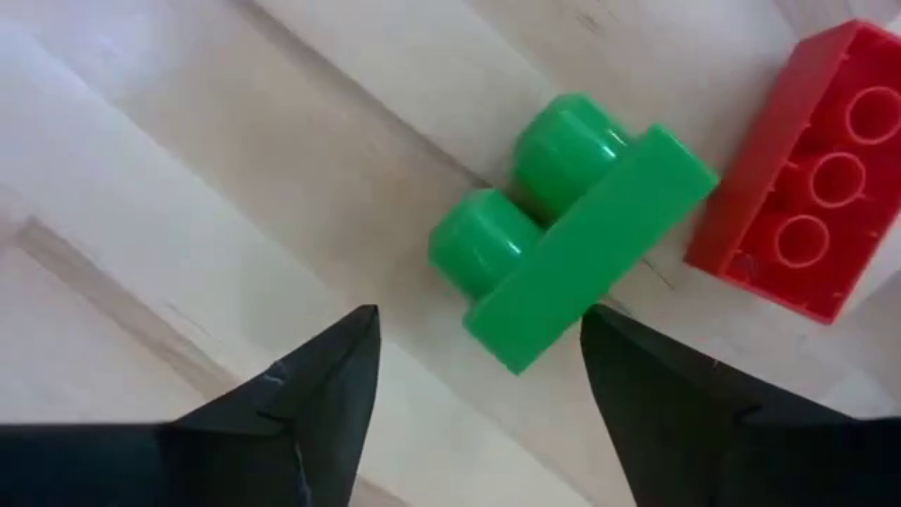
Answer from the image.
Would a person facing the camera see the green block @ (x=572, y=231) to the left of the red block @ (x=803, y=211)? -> No
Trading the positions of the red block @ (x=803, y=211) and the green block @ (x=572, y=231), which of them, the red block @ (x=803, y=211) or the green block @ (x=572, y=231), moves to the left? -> The red block
